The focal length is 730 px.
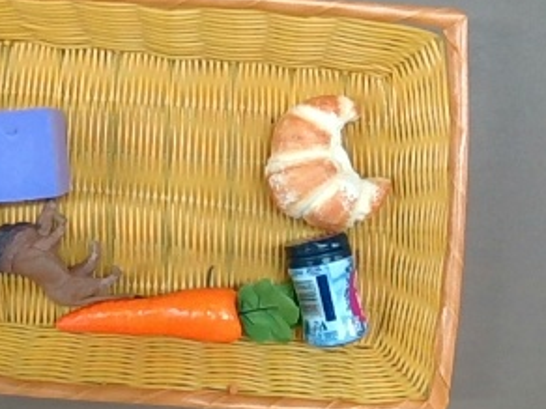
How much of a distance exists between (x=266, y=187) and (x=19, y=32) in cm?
21.4

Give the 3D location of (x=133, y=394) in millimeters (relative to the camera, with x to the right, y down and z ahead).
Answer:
(-98, 135, 501)

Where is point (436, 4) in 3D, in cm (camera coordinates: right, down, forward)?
(12.3, -15.1, 56.0)

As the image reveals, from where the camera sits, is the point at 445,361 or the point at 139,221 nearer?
the point at 445,361

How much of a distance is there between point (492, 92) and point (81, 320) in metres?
0.357

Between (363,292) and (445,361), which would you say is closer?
(445,361)

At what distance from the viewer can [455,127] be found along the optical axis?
1.658 ft

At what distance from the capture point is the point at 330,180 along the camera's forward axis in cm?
51.7

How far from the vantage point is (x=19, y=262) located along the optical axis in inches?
20.50

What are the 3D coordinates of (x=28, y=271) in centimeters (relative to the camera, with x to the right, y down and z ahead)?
(-18.1, 5.0, 52.4)

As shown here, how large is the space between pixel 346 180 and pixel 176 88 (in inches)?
5.77

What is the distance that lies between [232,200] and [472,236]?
187mm

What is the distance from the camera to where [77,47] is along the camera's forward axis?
537 mm

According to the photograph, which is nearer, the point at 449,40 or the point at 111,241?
the point at 449,40

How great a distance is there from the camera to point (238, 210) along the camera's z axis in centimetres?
55.6

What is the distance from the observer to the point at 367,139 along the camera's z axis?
21.93 inches

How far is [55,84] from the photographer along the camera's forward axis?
54.1cm

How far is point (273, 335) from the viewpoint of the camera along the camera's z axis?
1.722ft

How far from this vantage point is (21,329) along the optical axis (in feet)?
1.779

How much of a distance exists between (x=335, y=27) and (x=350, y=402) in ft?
0.866

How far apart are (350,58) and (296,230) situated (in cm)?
13.4
